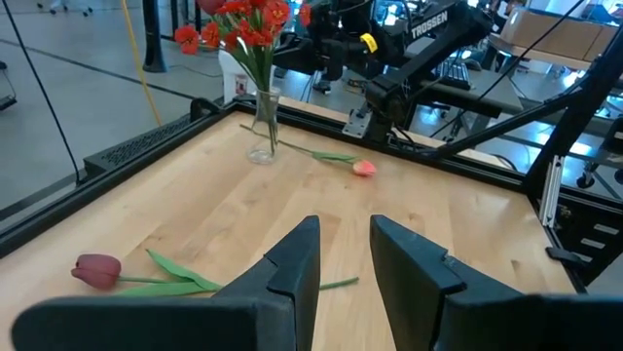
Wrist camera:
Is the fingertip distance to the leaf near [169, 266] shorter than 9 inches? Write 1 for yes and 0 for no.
0
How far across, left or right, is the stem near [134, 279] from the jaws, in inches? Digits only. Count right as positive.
-8.7
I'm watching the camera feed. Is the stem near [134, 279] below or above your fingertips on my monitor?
below
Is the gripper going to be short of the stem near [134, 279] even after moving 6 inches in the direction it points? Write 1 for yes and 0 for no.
1
